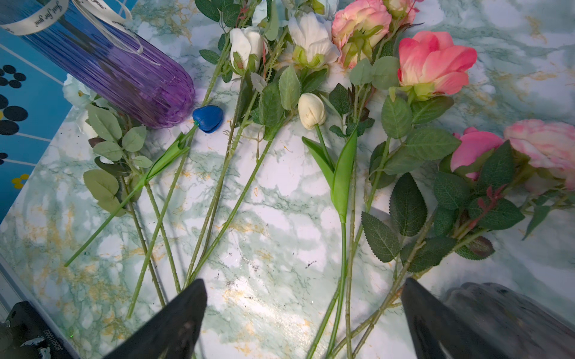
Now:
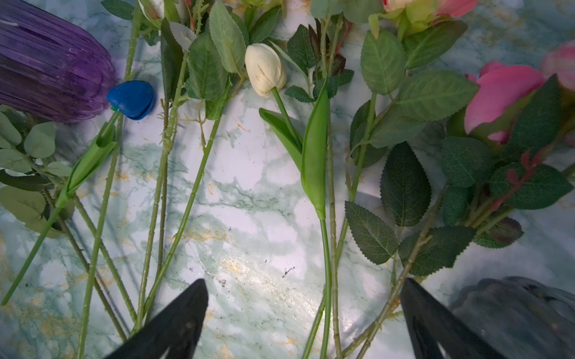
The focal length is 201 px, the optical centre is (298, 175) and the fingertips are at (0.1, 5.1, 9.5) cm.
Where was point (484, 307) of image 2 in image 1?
[465, 300]
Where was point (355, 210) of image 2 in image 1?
[369, 219]
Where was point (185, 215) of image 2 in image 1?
[234, 210]
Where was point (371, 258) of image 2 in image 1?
[379, 256]
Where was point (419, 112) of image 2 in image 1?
[419, 153]
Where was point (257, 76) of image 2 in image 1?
[307, 114]
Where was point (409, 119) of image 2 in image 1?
[412, 157]
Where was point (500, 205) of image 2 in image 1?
[475, 225]
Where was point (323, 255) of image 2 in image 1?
[341, 252]
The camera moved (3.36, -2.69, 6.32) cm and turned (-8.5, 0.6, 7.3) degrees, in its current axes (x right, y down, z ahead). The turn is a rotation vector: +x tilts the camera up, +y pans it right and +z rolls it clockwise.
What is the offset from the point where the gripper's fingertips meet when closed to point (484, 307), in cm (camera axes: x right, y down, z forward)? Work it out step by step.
In image 1: (465, 300)
Lens distortion: small
Corrected for the turn = (465, 300) rotated by (8.5, -0.6, -7.3) degrees = (462, 241)
Parallax in y = 241 - 307 = -66 px
Pixels from centre = 241 - 175 = 66 px
Depth = (focal length * move down - pixels from centre * move ahead) / parallax = (201 * (-2.69) - 66 * 6.32) / (-66) = (-540.69 - 417.12) / (-66) = -957.81 / (-66) = 14.5 cm
Right of the camera ~ 13.4 cm
Down from the camera ~ 8.9 cm
From the fingertips = (right, down, depth) - fingertips = (13.4, 8.9, 14.5) - (0.1, 5.1, 9.5) = (13.3, 3.8, 5.0) cm
Between the fingers? no
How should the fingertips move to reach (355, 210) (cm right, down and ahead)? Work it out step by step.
In image 1: (369, 219)
Lens distortion: small, but non-square pixels can throw off triangulation
Estimated depth ~ 17.3 cm
Right of the camera ~ 4.9 cm
Down from the camera ~ 2.8 cm
From the fingertips = (right, down, depth) - fingertips = (4.9, 2.8, 17.3) - (0.1, 5.1, 9.5) = (4.8, -2.3, 7.8) cm
Between the fingers? no
